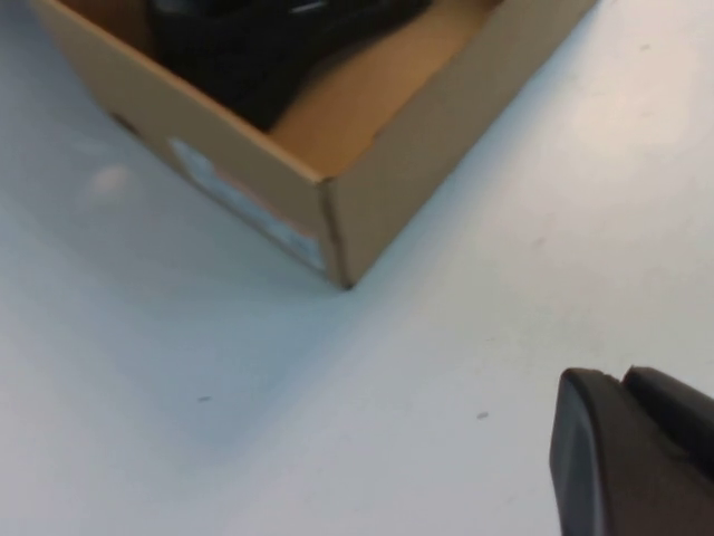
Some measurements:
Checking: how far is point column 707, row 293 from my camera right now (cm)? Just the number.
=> 40.1
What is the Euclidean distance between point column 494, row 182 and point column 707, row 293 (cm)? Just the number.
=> 14.2
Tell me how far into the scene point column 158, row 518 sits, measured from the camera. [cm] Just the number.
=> 38.3
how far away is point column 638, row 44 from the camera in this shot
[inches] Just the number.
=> 18.8
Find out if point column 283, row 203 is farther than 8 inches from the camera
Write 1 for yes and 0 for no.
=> 1
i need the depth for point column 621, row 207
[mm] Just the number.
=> 428
